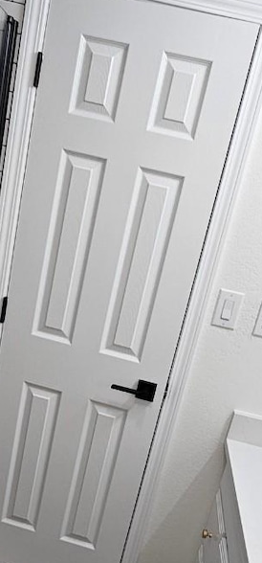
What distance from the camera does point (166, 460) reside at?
2.29m

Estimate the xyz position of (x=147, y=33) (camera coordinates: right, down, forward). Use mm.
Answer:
(50, -718, 2060)

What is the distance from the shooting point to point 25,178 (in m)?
2.19

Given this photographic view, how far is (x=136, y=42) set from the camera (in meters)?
2.07

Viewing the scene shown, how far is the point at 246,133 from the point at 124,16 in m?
0.50

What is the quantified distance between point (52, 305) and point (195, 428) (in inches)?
26.3

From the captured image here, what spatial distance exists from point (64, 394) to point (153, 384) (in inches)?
13.0

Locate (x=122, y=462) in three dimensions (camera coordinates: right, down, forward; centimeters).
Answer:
(-3, 67, 230)

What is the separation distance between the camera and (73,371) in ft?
7.44

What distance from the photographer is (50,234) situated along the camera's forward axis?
7.27 ft

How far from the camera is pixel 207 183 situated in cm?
211

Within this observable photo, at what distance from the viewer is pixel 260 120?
2.07 metres

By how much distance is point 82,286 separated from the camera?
7.29 ft

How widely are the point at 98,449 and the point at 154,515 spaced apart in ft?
1.14

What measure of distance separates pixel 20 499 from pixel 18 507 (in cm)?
4

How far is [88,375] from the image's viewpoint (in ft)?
7.42

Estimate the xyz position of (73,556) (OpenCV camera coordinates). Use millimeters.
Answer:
(-229, 1082, 2391)

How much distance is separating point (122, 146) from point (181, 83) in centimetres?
25
